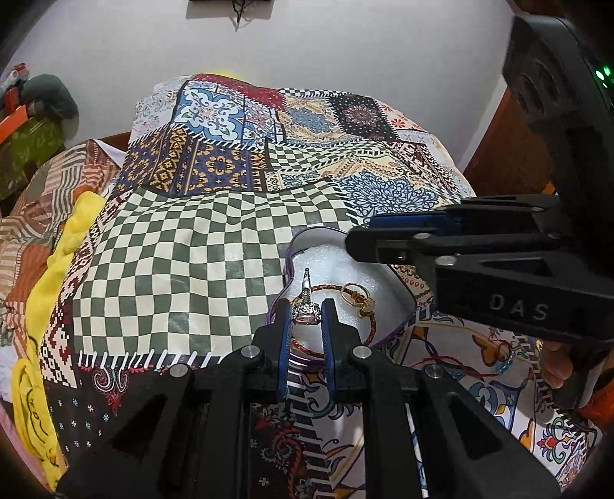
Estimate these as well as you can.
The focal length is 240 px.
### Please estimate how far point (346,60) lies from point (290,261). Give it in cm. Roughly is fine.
134

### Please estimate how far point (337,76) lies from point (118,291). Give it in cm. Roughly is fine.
139

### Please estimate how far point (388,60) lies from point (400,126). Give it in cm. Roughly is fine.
91

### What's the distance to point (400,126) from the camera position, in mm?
557

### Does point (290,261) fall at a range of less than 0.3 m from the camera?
yes

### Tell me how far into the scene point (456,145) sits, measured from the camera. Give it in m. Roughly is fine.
1.63

